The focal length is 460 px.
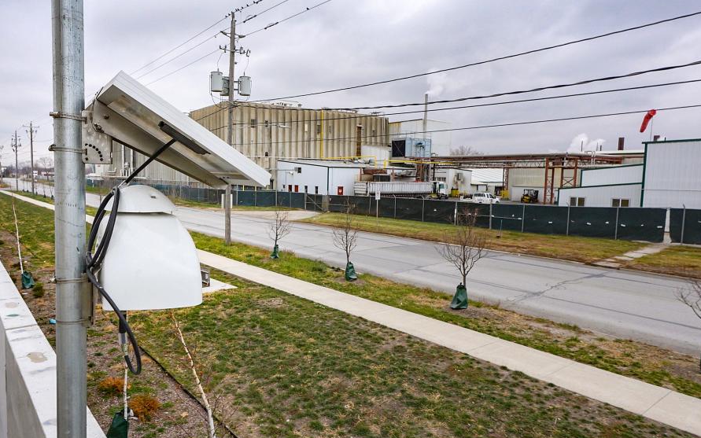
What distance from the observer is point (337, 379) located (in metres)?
6.48

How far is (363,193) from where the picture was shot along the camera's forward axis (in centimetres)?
4605

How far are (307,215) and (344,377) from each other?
1195 inches

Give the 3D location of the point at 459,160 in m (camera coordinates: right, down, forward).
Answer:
(10.87, -5.87, 45.35)

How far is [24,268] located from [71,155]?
1368 centimetres

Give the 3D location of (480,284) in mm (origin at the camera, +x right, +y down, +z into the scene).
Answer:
(3904, 1962, 13733)

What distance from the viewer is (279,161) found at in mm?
52055

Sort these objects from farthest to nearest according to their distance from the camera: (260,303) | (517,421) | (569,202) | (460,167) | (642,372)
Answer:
1. (460,167)
2. (569,202)
3. (260,303)
4. (642,372)
5. (517,421)

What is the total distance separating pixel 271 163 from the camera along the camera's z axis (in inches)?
2177

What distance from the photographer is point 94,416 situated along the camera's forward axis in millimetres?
5280

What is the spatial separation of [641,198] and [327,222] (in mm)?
19161

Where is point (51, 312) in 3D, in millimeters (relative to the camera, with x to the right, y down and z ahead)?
(-6008, 1880, 9204)

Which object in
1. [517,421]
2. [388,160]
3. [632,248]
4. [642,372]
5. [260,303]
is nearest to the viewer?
[517,421]

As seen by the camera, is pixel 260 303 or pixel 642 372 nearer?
pixel 642 372

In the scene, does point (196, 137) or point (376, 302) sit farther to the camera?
point (376, 302)

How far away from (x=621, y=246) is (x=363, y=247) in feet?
40.1

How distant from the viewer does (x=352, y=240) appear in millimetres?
15191

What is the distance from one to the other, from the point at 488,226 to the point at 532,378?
21.6 m

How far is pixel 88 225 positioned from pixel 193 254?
22.8m

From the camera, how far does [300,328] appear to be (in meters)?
8.68

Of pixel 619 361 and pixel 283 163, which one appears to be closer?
pixel 619 361

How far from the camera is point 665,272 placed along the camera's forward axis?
16.2 meters

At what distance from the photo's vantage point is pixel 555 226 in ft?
82.8
